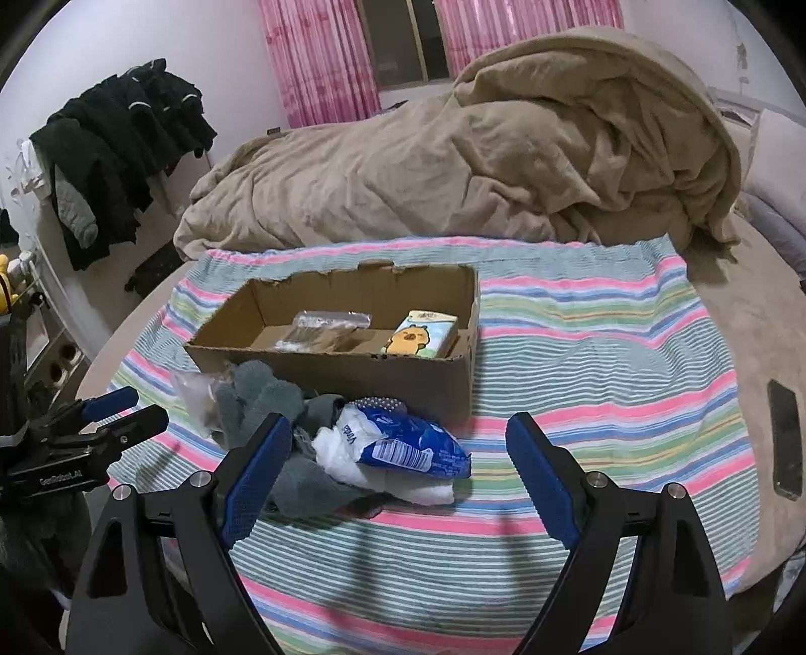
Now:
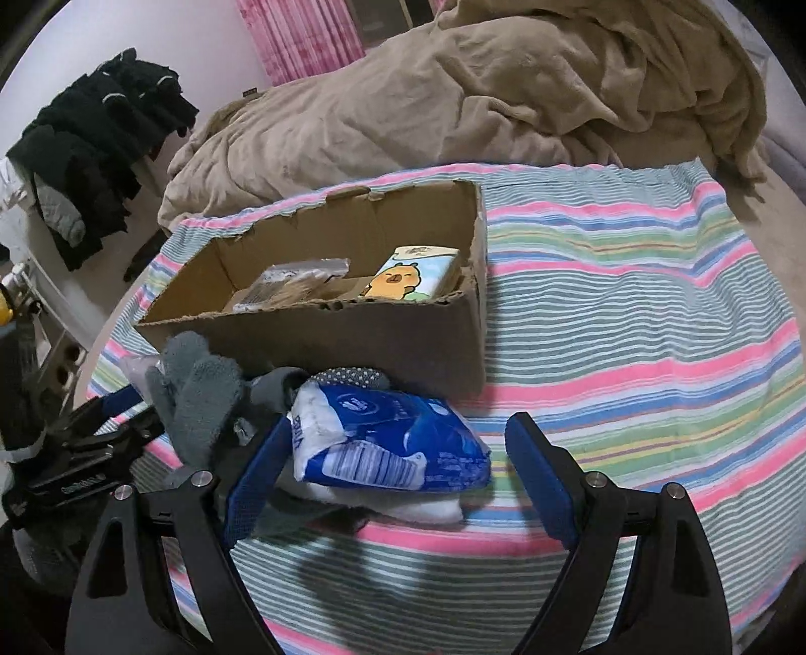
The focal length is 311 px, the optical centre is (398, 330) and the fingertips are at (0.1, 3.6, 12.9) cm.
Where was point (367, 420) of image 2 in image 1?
[395, 429]
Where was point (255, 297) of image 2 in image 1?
[296, 338]
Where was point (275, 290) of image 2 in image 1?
[314, 334]
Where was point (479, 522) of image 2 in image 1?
[464, 510]
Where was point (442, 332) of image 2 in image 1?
[444, 380]
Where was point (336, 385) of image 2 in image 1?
[370, 408]
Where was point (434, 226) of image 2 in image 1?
[441, 298]
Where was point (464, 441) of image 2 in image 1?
[454, 447]
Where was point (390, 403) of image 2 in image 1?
[407, 421]
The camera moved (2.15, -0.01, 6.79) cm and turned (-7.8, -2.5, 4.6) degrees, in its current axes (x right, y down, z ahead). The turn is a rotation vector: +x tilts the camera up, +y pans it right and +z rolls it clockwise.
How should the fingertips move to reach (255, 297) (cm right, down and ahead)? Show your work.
In image 1: (296, 338)
Lens distortion: too large to triangulate
Depth by eye ≈ 20.6 cm
Right of the camera ≈ -10.3 cm
Down from the camera ≈ -2.4 cm
From the fingertips = (right, down, depth) - fingertips = (-10.3, -2.4, 20.6) - (0.1, 3.6, 12.9) = (-10.4, -6.0, 7.7) cm
Between the fingers? no
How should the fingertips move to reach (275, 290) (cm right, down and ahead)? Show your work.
In image 1: (314, 334)
Lens distortion: too large to triangulate
Depth by eye ≈ 20.4 cm
Right of the camera ≈ -8.6 cm
Down from the camera ≈ -2.8 cm
From the fingertips = (right, down, depth) - fingertips = (-8.6, -2.8, 20.4) - (0.1, 3.6, 12.9) = (-8.7, -6.4, 7.5) cm
Between the fingers? no
